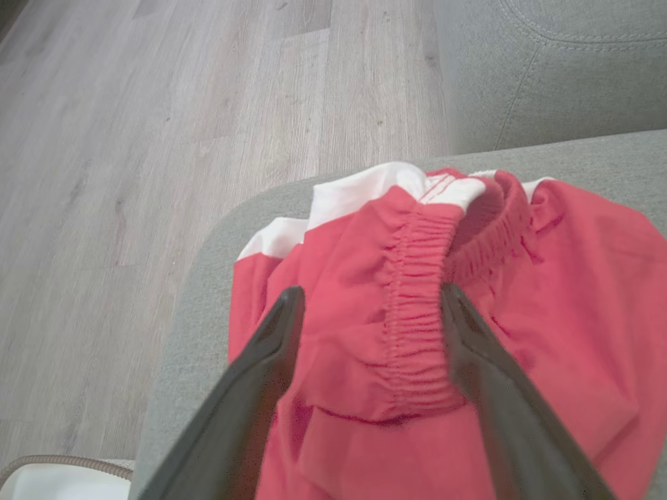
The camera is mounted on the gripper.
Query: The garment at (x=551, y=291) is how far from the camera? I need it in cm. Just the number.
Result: 12.1
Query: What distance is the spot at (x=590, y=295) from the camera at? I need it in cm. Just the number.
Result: 11.4
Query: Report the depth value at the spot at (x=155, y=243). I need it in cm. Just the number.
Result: 76.5
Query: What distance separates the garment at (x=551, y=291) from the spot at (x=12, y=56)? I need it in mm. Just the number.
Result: 2057
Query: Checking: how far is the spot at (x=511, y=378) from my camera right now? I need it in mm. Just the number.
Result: 64
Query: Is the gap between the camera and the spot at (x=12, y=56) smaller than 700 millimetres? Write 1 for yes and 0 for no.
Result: 0
